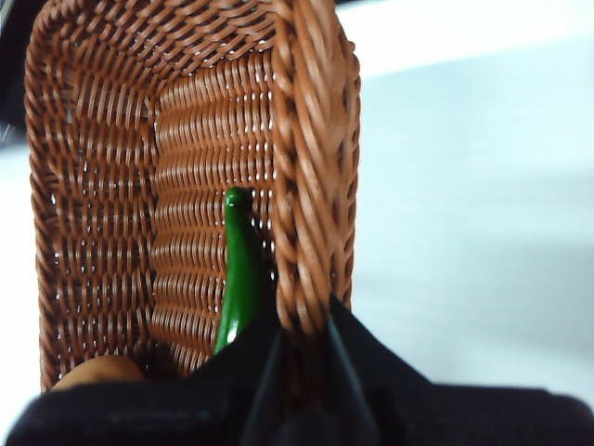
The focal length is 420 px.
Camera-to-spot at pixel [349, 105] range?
13.4 cm
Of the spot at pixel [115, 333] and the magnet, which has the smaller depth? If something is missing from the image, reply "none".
none
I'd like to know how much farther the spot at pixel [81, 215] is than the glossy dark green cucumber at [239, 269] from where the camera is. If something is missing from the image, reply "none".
5.9 cm
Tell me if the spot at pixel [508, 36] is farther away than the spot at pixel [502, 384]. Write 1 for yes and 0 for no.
1
